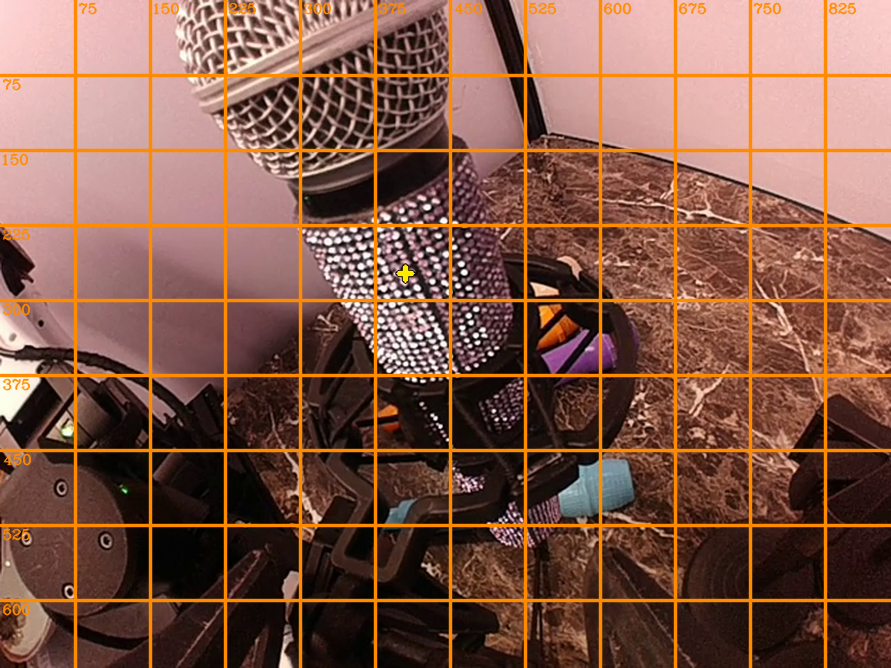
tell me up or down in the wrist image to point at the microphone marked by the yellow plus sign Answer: Up.
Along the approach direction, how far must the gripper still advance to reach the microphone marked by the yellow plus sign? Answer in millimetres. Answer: 27 millimeters.
